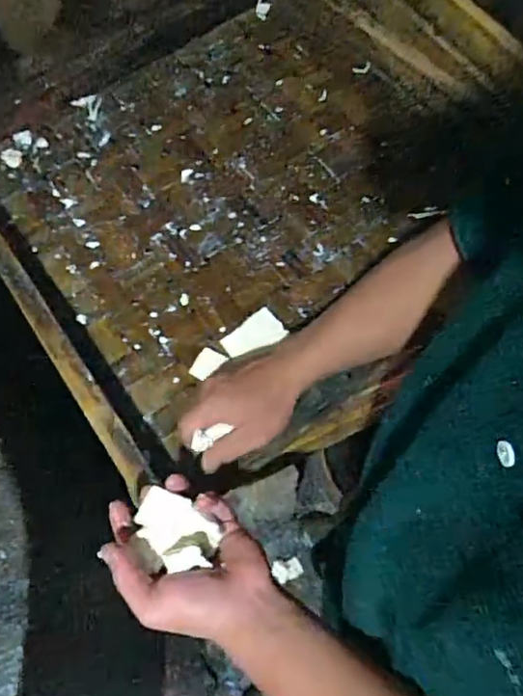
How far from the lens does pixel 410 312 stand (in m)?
0.52

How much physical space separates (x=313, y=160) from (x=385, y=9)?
10.05 inches

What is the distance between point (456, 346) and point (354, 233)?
0.26 metres

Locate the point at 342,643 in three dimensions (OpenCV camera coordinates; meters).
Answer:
(0.054, 0.199, 0.419)

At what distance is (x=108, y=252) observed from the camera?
2.349ft

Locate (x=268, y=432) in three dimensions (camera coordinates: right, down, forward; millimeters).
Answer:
(6, 76, 549)

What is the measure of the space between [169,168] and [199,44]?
248 mm

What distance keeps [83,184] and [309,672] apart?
61.1 cm

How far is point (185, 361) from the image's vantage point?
0.66 m

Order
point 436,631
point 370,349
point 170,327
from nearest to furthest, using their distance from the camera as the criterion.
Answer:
point 436,631 < point 370,349 < point 170,327

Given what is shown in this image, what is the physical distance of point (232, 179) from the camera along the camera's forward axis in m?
0.76

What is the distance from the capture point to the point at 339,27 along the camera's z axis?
81.3cm

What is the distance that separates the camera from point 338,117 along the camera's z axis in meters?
0.79

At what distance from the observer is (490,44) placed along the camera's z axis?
729mm

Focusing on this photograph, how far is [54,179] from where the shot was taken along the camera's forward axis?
2.469 feet

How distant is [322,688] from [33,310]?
453 mm

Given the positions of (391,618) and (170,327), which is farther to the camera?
(170,327)

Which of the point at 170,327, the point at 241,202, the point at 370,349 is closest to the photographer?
the point at 370,349

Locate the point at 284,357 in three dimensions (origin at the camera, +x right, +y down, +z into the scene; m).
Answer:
(0.021, 0.007, 0.556)

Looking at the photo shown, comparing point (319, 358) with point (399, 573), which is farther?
point (319, 358)

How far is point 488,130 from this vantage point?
2.355ft

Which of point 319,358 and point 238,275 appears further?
point 238,275

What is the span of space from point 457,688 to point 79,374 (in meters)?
0.42
